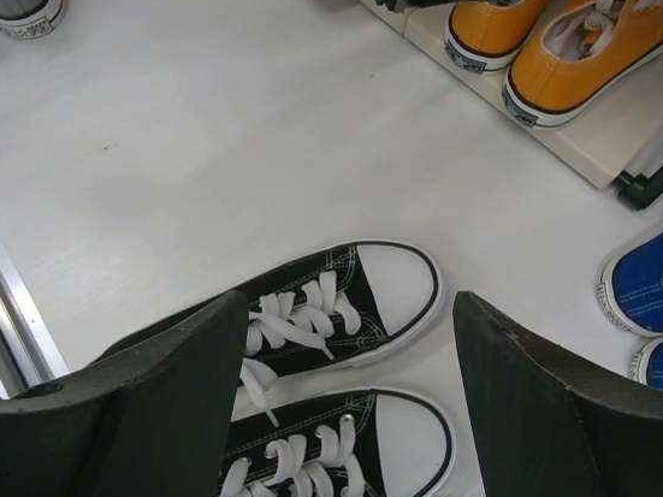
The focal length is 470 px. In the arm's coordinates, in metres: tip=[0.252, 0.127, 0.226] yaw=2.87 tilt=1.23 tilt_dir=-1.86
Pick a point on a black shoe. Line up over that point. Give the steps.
Black shoe: at (355, 457)
Going straight down, the gripper lands at: (338, 362)
Offset right in the picture ≈ 0.011 m
Offset up in the picture ≈ -0.058 m
Picture right, in the arm's axes = (cos(yaw), sin(yaw)) = (cos(2.87), sin(2.87)) = (-0.963, 0.268)
Picture up, in the arm's axes = (-sin(yaw), cos(yaw)) = (-0.268, -0.963)
Move = offset right · picture right + offset up · picture up = 0.011 · (-0.963, 0.268) + (-0.058) · (-0.268, -0.963) = (0.005, 0.059) m
Target = tip + move = (0.252, 0.127) + (0.005, 0.059) = (0.257, 0.186) m
Distance to move = √(0.005² + 0.059²) = 0.059 m
Lined up to begin with (within 0.02 m)? 0.059 ≥ 0.02, so no
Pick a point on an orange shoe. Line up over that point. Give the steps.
Orange shoe: at (641, 6)
Going straight down, the gripper lands at: (338, 362)
Offset right in the picture ≈ 0.223 m
Offset up in the picture ≈ 0.258 m
Picture right, in the arm's axes = (cos(yaw), sin(yaw)) = (cos(2.87), sin(2.87)) = (-0.963, 0.268)
Picture up, in the arm's axes = (-sin(yaw), cos(yaw)) = (-0.268, -0.963)
Move = offset right · picture right + offset up · picture up = 0.223 · (-0.963, 0.268) + 0.258 · (-0.268, -0.963) = (-0.284, -0.189) m
Target = tip + move = (0.252, 0.127) + (-0.284, -0.189) = (-0.032, -0.062) m
Distance to move = √((-0.284)² + (-0.189)²) = 0.341 m
Lined up to begin with (within 0.02 m)? 0.341 ≥ 0.02, so no
